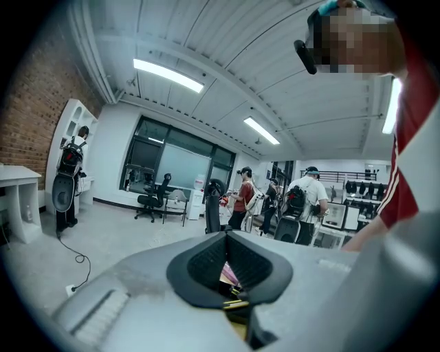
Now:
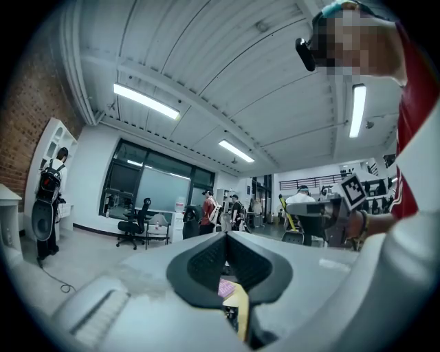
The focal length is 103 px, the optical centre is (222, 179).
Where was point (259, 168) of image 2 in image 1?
[283, 152]
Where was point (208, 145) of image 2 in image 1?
[232, 123]
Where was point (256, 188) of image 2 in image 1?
[276, 174]
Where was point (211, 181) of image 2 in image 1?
[231, 161]
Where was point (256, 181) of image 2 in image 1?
[276, 167]
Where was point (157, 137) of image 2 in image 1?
[178, 114]
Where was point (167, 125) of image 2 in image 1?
[190, 100]
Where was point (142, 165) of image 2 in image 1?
[163, 142]
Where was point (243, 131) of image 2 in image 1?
[271, 109]
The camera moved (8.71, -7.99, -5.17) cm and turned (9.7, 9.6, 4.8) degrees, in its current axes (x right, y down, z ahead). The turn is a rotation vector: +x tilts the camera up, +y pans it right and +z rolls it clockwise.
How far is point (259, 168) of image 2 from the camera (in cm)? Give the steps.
Match in image 1: (283, 152)
Lens distortion: too large to triangulate
Depth ≈ 408.7 cm
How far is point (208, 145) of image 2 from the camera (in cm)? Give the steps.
Match in image 1: (232, 123)
Lens distortion: small
With the camera's turn undone = (232, 123) rotated by (-9.7, -9.6, -4.8) degrees = (211, 144)
Disparity in x = 211 - 208 = 3 px, too small to triangulate
Depth ≈ 296.7 cm
